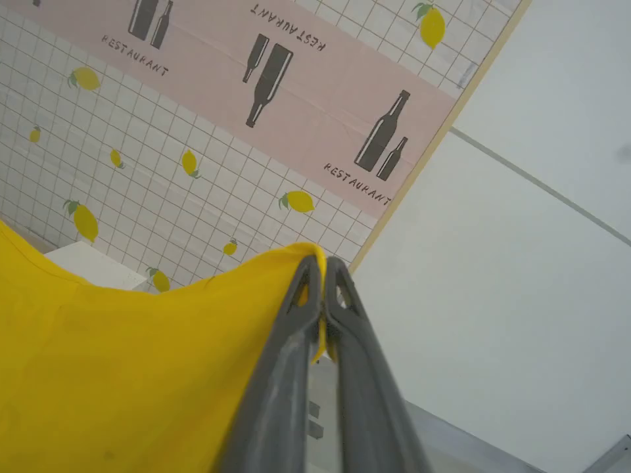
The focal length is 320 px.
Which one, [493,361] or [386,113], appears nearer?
[386,113]

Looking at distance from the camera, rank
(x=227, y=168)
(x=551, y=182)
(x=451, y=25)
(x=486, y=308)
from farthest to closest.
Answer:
(x=486, y=308) → (x=551, y=182) → (x=227, y=168) → (x=451, y=25)

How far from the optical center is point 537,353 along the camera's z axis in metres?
0.97

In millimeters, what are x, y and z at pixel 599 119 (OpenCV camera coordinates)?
(704, -291, 785)

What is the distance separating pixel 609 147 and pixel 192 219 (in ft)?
3.50

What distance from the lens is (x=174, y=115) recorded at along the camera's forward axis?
2.414 ft

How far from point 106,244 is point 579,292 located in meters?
1.32

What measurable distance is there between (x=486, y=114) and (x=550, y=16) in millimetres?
253

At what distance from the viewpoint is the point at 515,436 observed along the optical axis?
41.94 inches

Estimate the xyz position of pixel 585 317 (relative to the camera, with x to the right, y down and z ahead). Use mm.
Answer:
(782, 235, 926)

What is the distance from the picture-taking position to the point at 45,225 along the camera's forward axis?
0.87 meters

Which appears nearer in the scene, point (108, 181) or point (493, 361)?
point (108, 181)

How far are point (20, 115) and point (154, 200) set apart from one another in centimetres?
40.9

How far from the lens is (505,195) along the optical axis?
86.1 cm

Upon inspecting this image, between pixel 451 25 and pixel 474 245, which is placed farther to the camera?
pixel 474 245

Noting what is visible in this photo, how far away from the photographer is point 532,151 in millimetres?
824

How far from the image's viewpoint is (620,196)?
0.83 meters

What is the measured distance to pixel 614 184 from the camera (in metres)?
0.82

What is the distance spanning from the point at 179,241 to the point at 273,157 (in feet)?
1.08

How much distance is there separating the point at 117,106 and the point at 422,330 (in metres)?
1.02

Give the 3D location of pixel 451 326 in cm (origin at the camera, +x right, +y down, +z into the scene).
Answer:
(41.1, 27.1, 98.1)

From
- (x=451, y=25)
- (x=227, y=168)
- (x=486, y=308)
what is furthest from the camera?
(x=486, y=308)

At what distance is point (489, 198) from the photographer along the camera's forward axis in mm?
868
